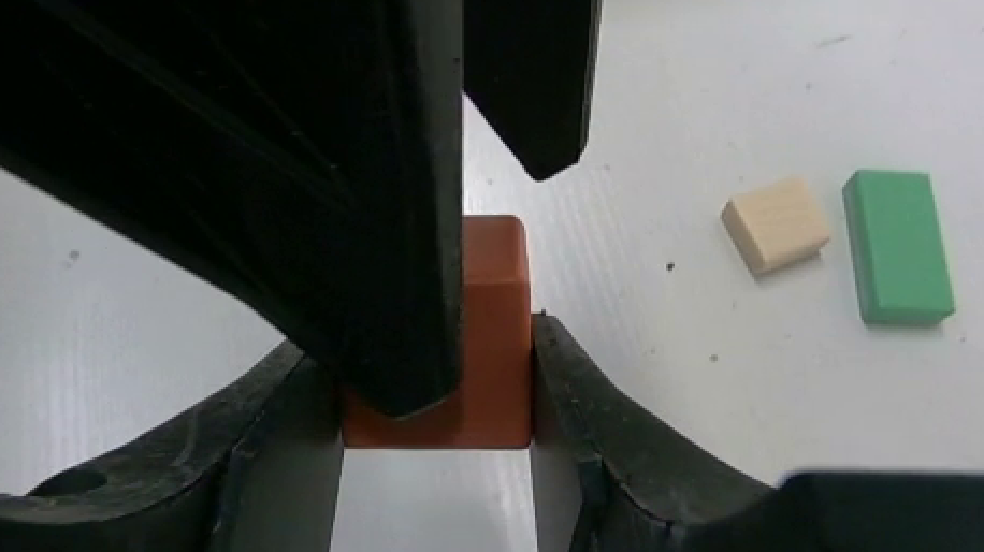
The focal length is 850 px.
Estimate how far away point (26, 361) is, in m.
0.315
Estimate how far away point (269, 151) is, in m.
0.093
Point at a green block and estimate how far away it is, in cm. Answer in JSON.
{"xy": [892, 213], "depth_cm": 32.4}
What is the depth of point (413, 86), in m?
0.086
